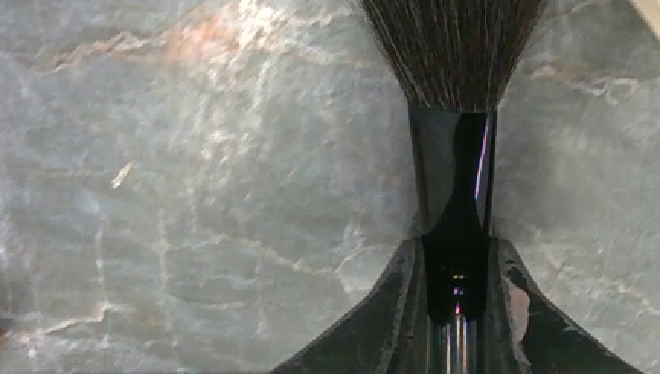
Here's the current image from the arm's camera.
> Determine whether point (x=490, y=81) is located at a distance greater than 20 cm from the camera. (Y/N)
N
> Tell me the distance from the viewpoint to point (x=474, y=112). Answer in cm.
12.0
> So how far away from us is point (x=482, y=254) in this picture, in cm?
13.4
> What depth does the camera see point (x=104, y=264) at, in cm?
16.6
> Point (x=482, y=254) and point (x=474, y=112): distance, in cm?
3.2
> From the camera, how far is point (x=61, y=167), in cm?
15.7
